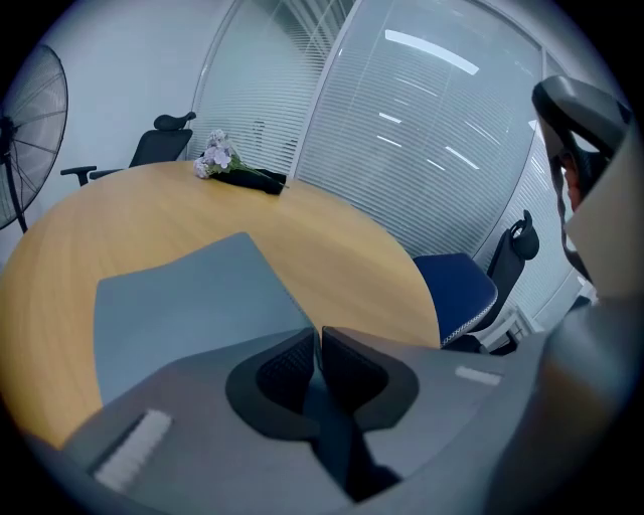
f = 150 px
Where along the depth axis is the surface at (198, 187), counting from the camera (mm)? Around 300 mm.
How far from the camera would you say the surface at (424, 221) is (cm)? 65.9 cm from the camera.
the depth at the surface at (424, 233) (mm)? Estimated at 682 mm.
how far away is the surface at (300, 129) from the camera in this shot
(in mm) Somewhere near 647 mm.
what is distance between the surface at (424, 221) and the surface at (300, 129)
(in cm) Looks like 78.6 cm.
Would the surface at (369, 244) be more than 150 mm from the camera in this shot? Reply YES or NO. YES
